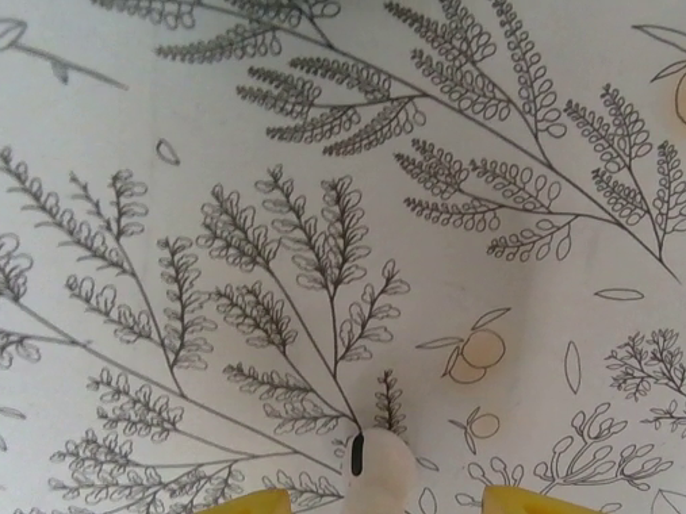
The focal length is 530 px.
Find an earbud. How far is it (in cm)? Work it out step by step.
Location: (375, 482)
Endpoints: (347, 484), (413, 488)
Apparent size = sqrt((413 - 347)^2 + (488 - 484)^2) = 66 px
True size: about 1.5 cm
Depth = focal length * true size / apparent size = 530 * 1.5 / 66 = 12.0 cm
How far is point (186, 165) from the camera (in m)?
0.09
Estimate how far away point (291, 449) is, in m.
0.11
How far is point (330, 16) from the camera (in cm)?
7.8
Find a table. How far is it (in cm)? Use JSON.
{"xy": [148, 149], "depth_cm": 8.3}
